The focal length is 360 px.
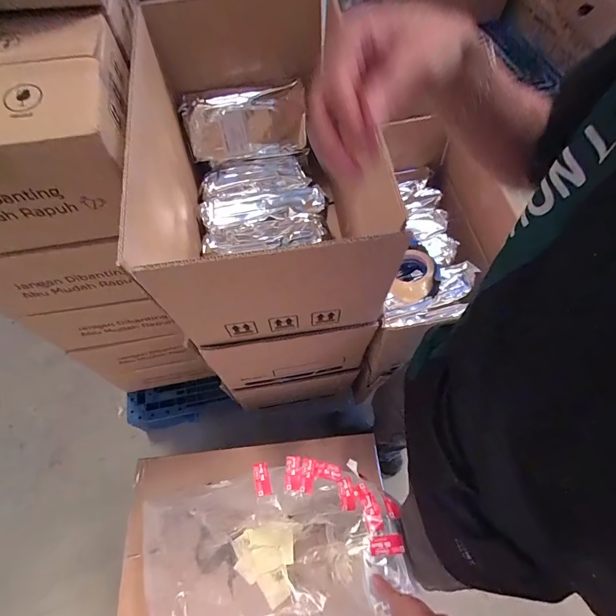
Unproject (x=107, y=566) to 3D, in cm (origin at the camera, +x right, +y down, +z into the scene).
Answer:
(-62.9, 81.3, 114.0)

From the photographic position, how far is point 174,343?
38.12 inches

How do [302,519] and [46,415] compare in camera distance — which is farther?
[46,415]

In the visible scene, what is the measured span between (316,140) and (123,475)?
1.24 meters

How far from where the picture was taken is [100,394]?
4.736 ft

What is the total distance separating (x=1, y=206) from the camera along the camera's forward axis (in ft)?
1.56

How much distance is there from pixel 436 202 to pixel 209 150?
558 mm

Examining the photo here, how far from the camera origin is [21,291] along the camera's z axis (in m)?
0.64

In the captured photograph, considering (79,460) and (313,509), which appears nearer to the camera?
(313,509)

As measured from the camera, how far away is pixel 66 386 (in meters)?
1.43

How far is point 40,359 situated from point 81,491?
55.0 cm

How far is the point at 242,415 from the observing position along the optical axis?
1.26m

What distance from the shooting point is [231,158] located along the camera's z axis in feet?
2.56

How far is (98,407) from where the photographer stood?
56.15 inches

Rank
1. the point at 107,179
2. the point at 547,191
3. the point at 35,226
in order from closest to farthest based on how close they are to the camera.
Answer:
the point at 547,191 → the point at 107,179 → the point at 35,226

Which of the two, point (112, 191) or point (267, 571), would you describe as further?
point (267, 571)

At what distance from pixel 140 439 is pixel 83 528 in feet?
1.01

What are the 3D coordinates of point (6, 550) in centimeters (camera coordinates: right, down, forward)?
(-96.7, 77.7, 116.4)

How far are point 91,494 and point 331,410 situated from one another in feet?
2.84

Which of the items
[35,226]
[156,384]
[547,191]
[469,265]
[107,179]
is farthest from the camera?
[156,384]

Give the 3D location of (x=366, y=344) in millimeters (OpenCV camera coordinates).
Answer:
(119, 73, 732)

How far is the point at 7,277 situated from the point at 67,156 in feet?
1.01

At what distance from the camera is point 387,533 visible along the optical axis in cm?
56.1
